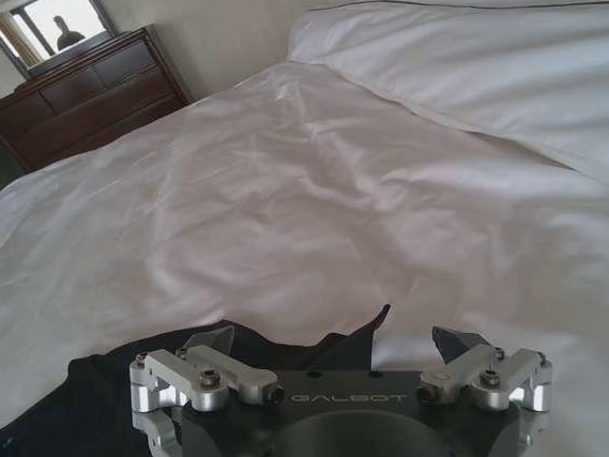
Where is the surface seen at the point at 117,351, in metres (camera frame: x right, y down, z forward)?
(-0.202, 0.133, 0.452)

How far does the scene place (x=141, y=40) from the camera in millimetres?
2568

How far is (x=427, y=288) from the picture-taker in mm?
349

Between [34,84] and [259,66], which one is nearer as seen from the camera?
[34,84]

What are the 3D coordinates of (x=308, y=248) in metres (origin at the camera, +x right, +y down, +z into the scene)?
(0.005, 0.023, 0.468)

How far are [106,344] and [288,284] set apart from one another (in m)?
0.222

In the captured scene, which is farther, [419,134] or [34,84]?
[34,84]

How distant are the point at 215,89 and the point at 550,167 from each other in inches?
122.40

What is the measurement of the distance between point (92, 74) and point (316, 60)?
204.5cm

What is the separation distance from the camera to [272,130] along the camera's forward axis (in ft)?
2.643

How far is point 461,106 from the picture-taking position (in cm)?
51.2

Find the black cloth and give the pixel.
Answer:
[351,337]

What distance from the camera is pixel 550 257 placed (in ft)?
1.033

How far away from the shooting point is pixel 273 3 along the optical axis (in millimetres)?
3043

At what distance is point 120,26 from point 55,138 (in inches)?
35.48

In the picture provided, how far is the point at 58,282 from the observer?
646 millimetres

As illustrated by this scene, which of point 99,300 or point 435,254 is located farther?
point 99,300

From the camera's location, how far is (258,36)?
3.119 m
